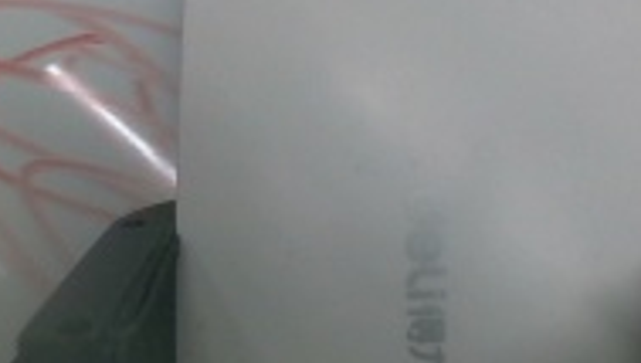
**In three-dimensional space, how far apart are the point at 211,320 and the point at 395,354? Measure in cm. Digits only.**
2.1

**In three-dimensional space, how far apart are the point at 537,317 and the point at 320,239? Measure in cm. Digits only.**
2.6

**In three-dimensional space, how far apart are the point at 381,154 and the point at 517,45? Measure in cm. Digits only.**
2.1

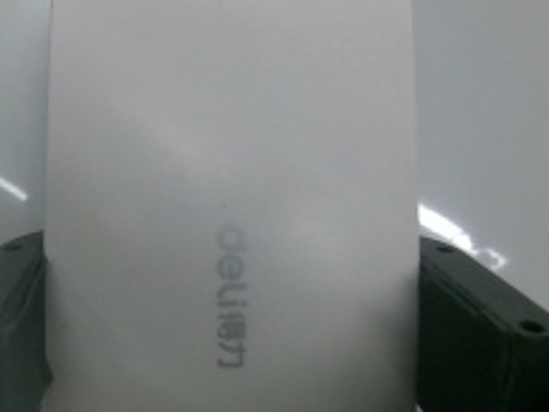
**In three-dimensional space, how far apart are the point at 426,299 and the point at 370,170? Measure in cm. Digits only.**
2.1

**In three-dimensional space, how far apart are the point at 264,206 and the point at 236,135? Measure in cm. Digits only.**
1.2

**In three-dimensional space, how far apart are the point at 29,150 and the point at 314,137? Measure in cm. Digits only.**
6.4

